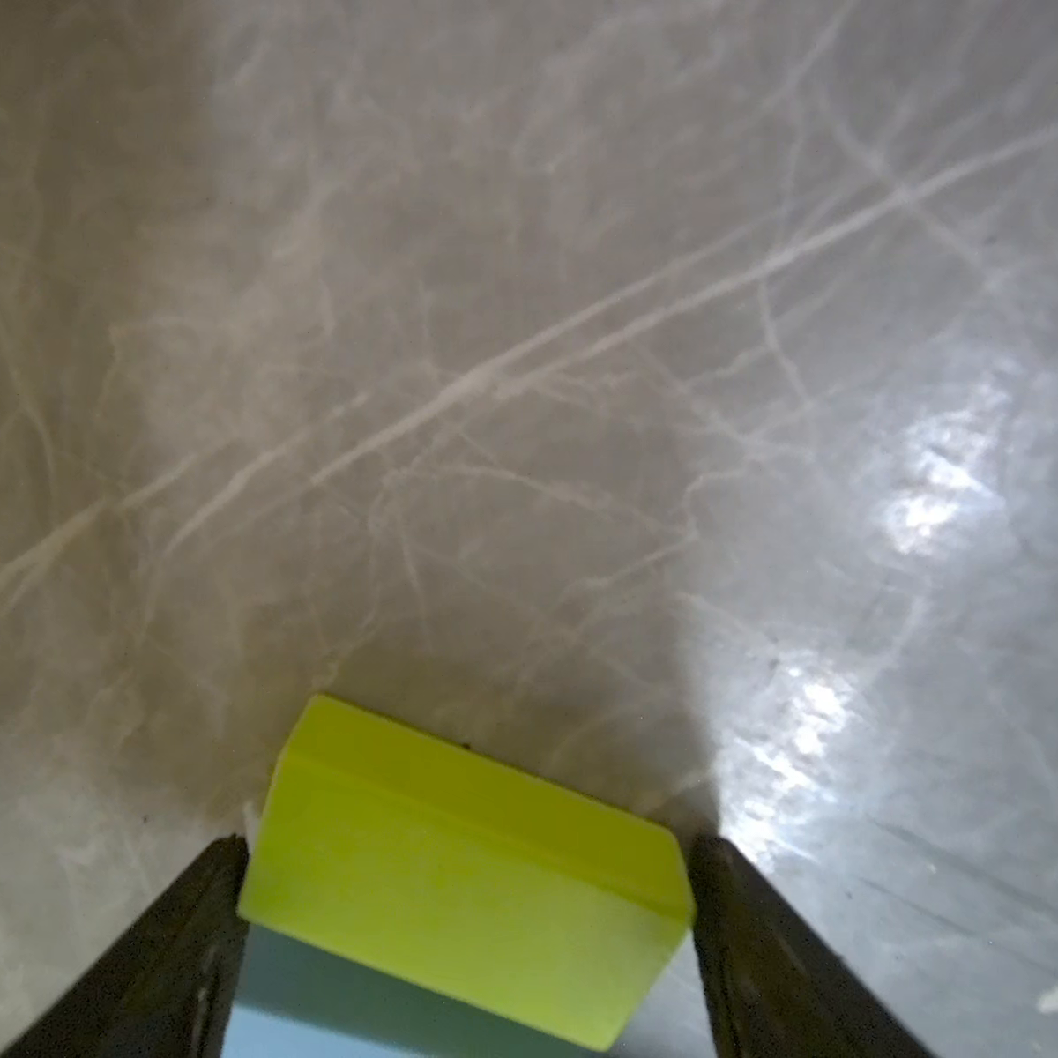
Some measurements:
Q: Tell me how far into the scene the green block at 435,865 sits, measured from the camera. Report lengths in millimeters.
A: approx. 83 millimeters
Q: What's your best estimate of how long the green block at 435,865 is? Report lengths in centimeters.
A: approx. 6.0 centimeters
